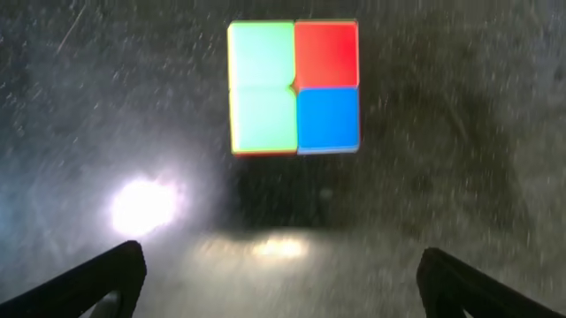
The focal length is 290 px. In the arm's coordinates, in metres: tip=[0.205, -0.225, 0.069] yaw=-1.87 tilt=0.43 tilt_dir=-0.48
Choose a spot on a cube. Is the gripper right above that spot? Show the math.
Cube: at (294, 87)
Going straight down, the gripper lands at: (273, 209)
Offset right in the picture ≈ 0.004 m
Offset up in the picture ≈ 0.059 m
Picture right, in the arm's axes = (cos(yaw), sin(yaw)) = (cos(-1.87), sin(-1.87)) = (-0.295, -0.956)
Picture up, in the arm's axes = (-sin(yaw), cos(yaw)) = (0.956, -0.295)
Move = offset right · picture right + offset up · picture up = 0.004 · (-0.295, -0.956) + 0.059 · (0.956, -0.295) = (0.055, -0.021) m
New position = tip + move = (0.205, -0.225) + (0.055, -0.021) = (0.260, -0.246) m
Distance to move = √(0.055² + (-0.021)²) = 0.059 m
Lined up (within 0.02 m)? 0.059 ≥ 0.02, so no
